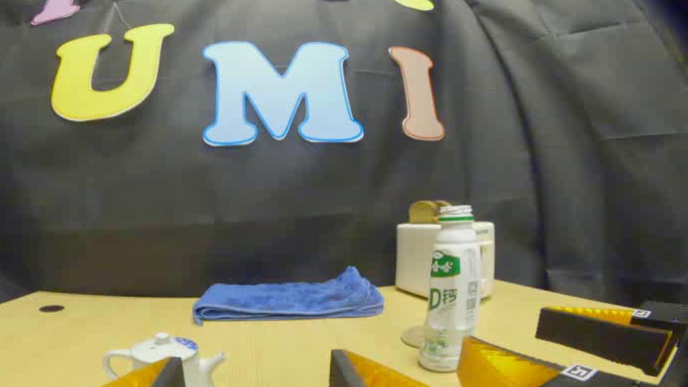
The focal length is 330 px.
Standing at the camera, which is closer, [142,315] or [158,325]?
[158,325]

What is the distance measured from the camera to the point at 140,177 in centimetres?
61.7

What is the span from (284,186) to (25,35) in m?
1.075

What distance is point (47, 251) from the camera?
523mm

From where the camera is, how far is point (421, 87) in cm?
88.2

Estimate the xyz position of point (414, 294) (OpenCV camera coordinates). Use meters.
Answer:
(0.175, 0.254, 0.700)

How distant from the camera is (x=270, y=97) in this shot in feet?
2.400

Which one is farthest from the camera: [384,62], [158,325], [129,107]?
[384,62]

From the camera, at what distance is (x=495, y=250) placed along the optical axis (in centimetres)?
85.9

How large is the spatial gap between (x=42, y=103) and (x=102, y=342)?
0.737 meters

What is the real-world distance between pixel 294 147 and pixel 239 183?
16.0 centimetres

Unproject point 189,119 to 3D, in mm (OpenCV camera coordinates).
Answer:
(-350, -206, 669)

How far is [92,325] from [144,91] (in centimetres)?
62.6

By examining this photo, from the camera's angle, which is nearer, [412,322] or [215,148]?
[412,322]

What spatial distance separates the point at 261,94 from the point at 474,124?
626 mm

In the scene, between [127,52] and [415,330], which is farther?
[127,52]

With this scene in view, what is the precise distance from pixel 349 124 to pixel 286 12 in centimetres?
44.4

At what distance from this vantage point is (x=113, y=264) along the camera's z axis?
0.591 m

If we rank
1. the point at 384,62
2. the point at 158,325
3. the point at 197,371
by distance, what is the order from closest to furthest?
1. the point at 197,371
2. the point at 158,325
3. the point at 384,62

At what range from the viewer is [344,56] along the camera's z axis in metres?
0.816

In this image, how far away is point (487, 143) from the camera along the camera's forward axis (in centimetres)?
90.9

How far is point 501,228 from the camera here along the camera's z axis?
34.67 inches

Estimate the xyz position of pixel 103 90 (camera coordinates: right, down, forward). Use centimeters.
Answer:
(-58.0, -32.6, 61.0)
